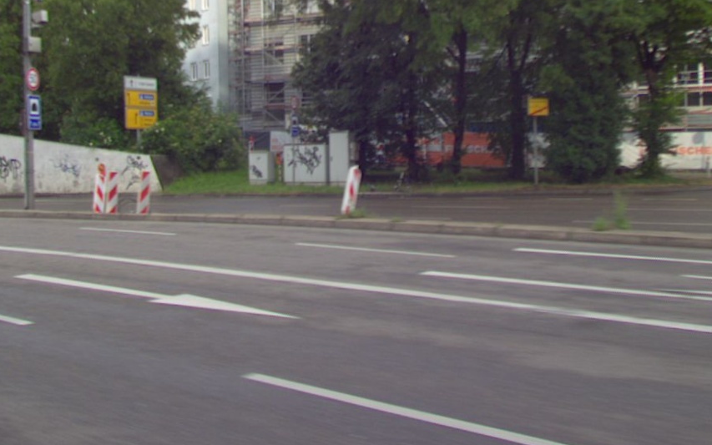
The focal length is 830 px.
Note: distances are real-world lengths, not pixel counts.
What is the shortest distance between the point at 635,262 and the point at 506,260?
4.90ft

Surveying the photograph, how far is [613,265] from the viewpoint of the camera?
9.90 m

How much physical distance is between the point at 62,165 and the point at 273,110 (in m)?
23.0

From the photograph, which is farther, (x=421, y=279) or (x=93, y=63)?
(x=93, y=63)

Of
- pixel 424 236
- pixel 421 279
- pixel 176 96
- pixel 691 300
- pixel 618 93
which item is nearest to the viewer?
pixel 691 300

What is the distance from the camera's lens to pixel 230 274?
968 cm

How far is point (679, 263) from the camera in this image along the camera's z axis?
10038mm

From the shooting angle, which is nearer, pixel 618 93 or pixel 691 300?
pixel 691 300

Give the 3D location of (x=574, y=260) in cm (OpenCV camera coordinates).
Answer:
(270, 43, 1051)

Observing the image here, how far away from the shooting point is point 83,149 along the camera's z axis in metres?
39.2

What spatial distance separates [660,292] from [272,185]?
2712 centimetres

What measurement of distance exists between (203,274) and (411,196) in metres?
20.2

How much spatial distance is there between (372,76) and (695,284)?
27152mm

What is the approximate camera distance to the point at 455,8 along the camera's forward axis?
28403 mm

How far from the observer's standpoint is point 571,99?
29984mm

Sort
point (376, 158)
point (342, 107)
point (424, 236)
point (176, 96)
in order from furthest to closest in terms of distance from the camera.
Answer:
point (176, 96), point (376, 158), point (342, 107), point (424, 236)

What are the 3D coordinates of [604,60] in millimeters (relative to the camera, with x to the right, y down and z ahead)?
(8590, -5486, 29006)

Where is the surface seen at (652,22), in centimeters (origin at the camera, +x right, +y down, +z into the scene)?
(1045, -690, 2957)

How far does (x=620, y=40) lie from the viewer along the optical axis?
1146 inches

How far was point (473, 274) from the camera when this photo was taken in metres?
9.34

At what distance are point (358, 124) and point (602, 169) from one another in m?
10.4

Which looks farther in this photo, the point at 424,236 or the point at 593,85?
the point at 593,85

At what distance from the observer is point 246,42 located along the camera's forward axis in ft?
201
